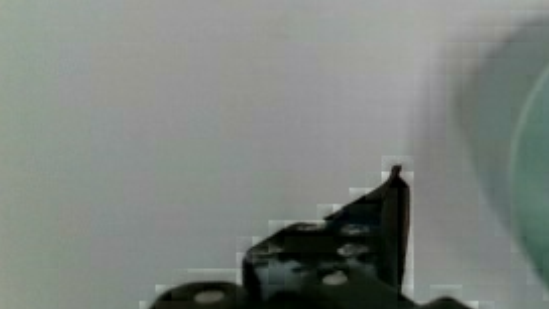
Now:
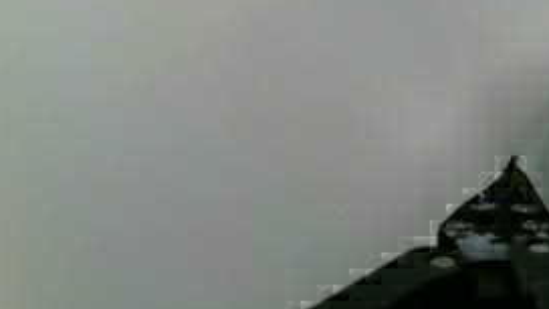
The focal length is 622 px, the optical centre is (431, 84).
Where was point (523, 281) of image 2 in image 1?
on the gripper
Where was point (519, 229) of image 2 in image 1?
on the gripper
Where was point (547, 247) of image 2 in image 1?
on the gripper
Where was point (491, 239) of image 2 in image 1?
on the gripper
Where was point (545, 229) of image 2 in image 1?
on the gripper
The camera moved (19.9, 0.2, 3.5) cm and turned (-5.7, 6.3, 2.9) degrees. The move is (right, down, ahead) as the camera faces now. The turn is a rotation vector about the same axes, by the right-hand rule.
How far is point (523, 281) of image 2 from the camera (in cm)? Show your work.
Match in image 1: it moves with the camera, so can't triangulate
Estimated depth: about 9.8 cm
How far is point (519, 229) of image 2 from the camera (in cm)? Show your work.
Match in image 1: it moves with the camera, so can't triangulate
Estimated depth: about 12.5 cm
